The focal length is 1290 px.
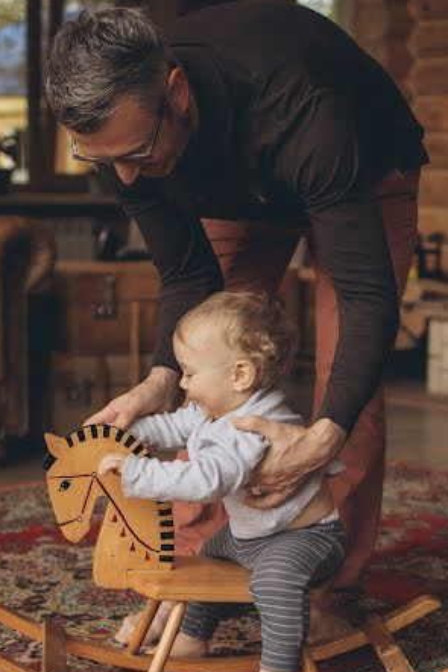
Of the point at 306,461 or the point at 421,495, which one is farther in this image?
the point at 421,495

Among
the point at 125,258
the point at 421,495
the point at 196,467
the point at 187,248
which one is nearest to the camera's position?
the point at 196,467

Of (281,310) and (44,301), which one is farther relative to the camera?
(44,301)

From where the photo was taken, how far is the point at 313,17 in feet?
7.09

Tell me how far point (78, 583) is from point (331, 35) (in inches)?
54.0

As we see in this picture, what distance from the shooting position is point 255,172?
80.2 inches

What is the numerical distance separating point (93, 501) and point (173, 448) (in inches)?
7.8

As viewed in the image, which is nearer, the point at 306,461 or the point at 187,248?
the point at 306,461

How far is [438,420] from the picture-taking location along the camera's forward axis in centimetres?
507

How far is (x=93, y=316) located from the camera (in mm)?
4672

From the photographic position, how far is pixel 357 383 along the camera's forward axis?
196 centimetres

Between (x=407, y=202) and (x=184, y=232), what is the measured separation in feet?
1.37

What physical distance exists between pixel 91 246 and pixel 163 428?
5220 millimetres

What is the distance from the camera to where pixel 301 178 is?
196 centimetres

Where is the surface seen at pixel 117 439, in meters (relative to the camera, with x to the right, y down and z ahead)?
(-0.16, 0.16, 2.00)

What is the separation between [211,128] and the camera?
6.48 feet

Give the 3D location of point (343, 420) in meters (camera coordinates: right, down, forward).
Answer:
(0.18, 0.13, 1.93)

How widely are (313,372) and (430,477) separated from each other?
2.19m

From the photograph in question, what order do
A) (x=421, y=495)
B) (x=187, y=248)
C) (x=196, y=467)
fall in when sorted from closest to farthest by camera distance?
(x=196, y=467) < (x=187, y=248) < (x=421, y=495)

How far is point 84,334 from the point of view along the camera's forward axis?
4.67 m

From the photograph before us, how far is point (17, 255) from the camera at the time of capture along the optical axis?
4.20 metres

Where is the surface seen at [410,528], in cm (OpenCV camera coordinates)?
(49, 51, 340)

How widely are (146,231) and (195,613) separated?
2.24 ft
